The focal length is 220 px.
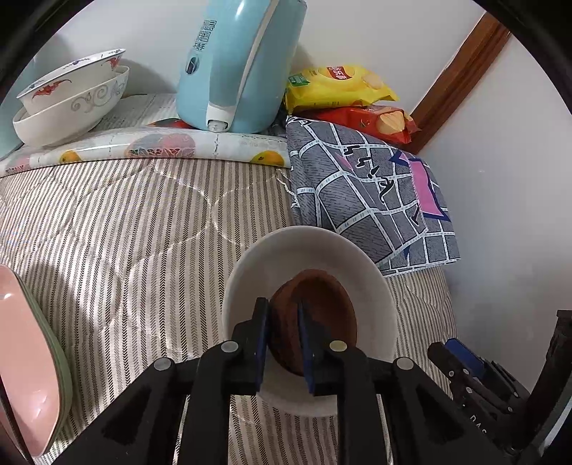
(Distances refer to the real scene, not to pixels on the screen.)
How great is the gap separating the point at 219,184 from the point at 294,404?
0.671 ft

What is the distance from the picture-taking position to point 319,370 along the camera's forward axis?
6.7 centimetres

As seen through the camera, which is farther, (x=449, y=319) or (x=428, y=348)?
(x=449, y=319)

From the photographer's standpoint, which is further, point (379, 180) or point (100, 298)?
point (379, 180)

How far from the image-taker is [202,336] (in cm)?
14.6

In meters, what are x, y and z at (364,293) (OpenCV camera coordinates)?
(0.063, 0.034, 0.159)

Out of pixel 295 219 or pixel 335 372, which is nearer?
pixel 335 372

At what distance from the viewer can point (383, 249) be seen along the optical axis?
6.54 inches

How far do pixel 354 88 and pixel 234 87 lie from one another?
7.81 inches

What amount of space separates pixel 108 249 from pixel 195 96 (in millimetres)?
188

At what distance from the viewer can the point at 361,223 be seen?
17.4cm

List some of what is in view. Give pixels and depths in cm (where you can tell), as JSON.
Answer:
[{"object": "folded grey checked cloth", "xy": [372, 200]}, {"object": "light blue kettle", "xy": [240, 64], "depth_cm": 12.9}, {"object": "white bowl", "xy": [250, 272], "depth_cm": 12.9}, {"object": "brown bowl", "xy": [322, 315], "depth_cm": 13.2}, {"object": "pink plate", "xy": [25, 354]}]

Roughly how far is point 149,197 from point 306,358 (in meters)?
0.196

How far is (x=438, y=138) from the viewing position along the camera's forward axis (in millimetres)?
378

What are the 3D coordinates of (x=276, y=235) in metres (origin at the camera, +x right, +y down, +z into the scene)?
(-0.004, -0.009, 0.138)

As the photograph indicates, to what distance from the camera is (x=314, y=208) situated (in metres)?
0.211

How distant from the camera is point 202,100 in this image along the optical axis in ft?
0.633

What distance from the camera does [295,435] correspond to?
0.129m
